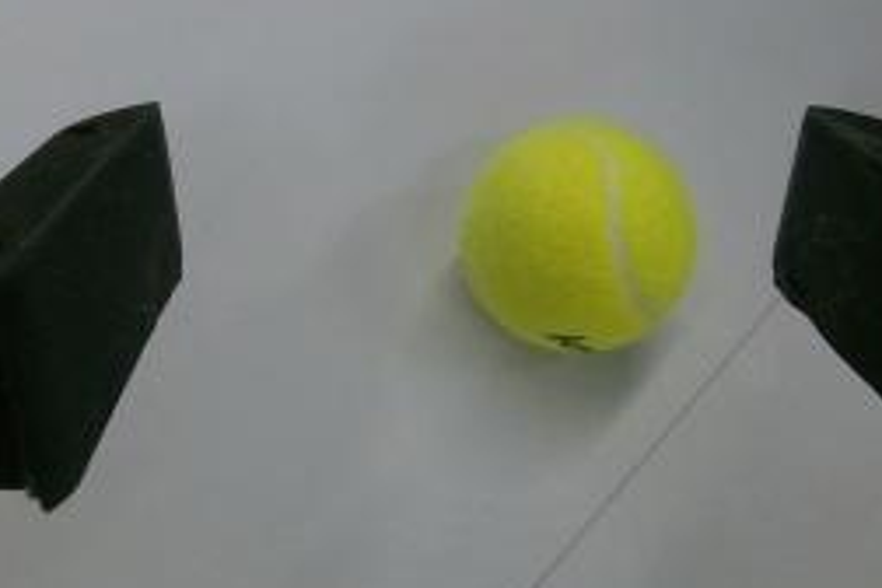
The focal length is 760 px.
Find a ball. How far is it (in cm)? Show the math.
Location: (582, 232)
Edges: (460, 236), (694, 236)
Span in the image = 694 - 460 = 234 px
Real span ≈ 6.3 cm
Distance = focal length · real span / span in the image = 760 · 6.3 / 234 = 20.5 cm
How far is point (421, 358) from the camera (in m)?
0.227
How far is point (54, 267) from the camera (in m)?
0.073
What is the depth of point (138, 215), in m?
0.090
